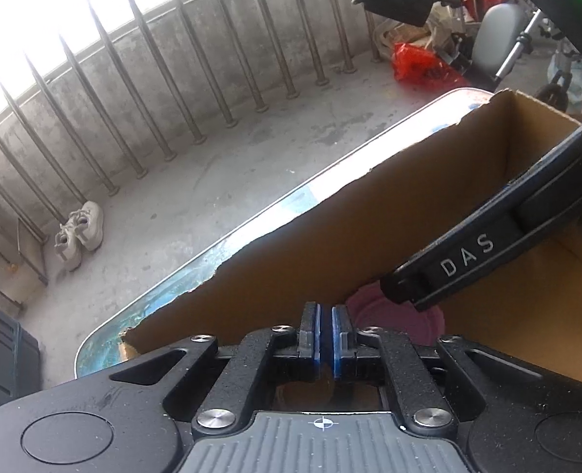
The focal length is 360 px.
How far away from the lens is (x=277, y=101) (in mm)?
1429

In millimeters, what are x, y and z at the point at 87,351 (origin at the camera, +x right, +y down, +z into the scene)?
(-211, 116, 318)

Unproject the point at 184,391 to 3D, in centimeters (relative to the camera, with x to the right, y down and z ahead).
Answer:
(-2.5, 3.5, 7.5)

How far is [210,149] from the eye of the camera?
1360 mm

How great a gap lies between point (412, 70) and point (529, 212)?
1.30 metres

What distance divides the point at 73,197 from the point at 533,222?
1680 millimetres

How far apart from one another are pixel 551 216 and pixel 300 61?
1.42 m

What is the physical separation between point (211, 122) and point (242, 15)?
445 mm

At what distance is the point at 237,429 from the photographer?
0.06 metres

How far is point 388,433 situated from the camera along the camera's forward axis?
0.184ft

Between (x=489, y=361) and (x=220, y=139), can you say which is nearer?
(x=489, y=361)

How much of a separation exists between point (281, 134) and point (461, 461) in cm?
130.7

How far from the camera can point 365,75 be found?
1415 mm

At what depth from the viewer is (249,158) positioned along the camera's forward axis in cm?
124.5

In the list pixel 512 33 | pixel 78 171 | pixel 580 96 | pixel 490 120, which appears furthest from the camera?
pixel 78 171

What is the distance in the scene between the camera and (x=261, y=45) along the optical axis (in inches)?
49.38

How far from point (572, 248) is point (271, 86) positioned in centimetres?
135.0

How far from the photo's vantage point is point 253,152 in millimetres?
1261

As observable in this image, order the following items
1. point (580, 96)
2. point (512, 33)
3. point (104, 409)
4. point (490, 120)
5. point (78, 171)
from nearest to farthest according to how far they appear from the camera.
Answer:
point (104, 409) → point (490, 120) → point (512, 33) → point (580, 96) → point (78, 171)

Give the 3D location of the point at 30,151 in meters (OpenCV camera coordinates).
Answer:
(-1.118, -0.343, 1.231)

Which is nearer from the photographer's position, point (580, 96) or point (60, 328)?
point (580, 96)

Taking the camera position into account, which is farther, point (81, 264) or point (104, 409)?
point (81, 264)

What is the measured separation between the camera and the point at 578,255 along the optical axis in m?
0.21
